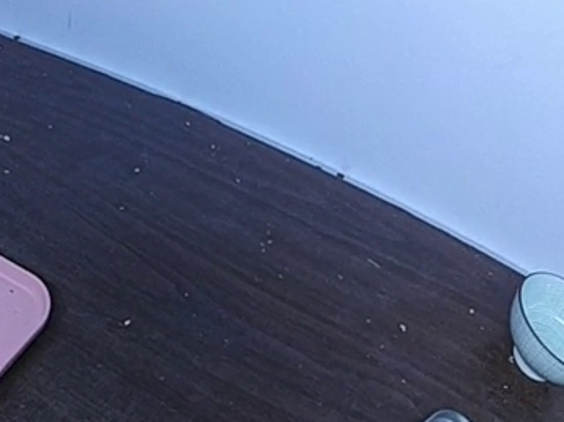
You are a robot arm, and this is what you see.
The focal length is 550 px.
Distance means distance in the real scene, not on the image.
The distance separating point [197, 55] and point [343, 64] is roughly 169mm.
Between point [548, 315] and point [220, 383], the lens is nearest to point [220, 383].
By my estimate, point [504, 12] is 466mm from the camera.
Taking depth into account, point [504, 12] and point [548, 315] are 282mm apart.
From the lens, point [132, 336] is about 369mm away.
Point [343, 64] has a depth from the camera of 554mm.
In this photo, of point [542, 39] and point [197, 55], the more distant one is point [197, 55].
